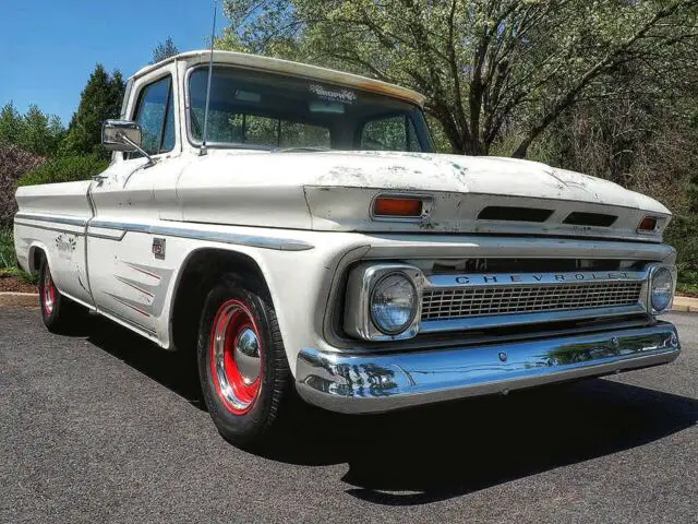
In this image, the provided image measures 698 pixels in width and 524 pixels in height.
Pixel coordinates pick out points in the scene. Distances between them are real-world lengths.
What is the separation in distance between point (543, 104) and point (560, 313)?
12.1m

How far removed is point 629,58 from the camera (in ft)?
42.8

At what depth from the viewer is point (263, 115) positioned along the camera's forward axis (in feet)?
12.4

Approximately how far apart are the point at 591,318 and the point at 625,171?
14.3 metres

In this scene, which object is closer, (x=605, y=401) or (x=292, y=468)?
(x=292, y=468)

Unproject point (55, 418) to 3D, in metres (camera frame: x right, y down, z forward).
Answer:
(-1.47, 0.79, 3.36)

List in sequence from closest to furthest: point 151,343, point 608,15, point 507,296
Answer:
point 507,296, point 151,343, point 608,15

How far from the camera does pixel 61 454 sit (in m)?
2.89

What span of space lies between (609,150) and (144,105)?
45.8ft

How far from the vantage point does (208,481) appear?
2.63m

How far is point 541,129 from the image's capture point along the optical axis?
14234 mm

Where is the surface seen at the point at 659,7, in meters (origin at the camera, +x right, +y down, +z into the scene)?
(5.46, -4.48, 11.79)

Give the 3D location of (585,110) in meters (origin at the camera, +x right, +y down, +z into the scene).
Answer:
(5.60, -3.59, 15.91)

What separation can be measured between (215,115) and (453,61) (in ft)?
34.6

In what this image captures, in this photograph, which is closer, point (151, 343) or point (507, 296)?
point (507, 296)

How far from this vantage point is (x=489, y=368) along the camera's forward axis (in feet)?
8.24

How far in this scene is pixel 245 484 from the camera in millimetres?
2613

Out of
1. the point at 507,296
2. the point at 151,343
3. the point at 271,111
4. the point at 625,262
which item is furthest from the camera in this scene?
the point at 151,343

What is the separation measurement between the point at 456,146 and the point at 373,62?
106 inches

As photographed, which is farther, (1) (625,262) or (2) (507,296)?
(1) (625,262)

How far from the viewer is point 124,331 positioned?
5.66m

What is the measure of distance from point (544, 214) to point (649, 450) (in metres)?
1.21

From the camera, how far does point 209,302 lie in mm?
3098
